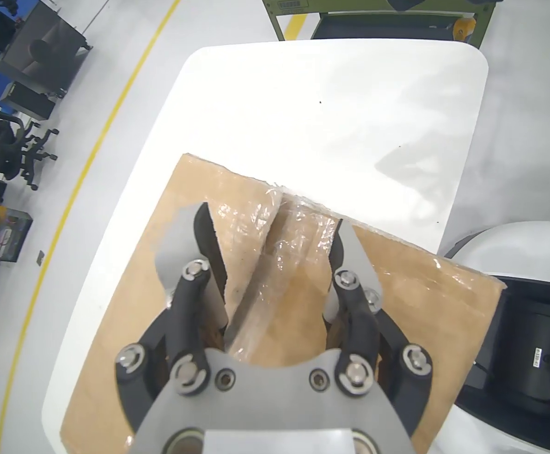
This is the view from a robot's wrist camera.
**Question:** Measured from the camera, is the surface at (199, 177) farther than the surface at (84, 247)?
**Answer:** no

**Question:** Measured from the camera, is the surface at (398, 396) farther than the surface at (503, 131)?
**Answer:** no

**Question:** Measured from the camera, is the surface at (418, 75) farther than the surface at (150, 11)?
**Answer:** no

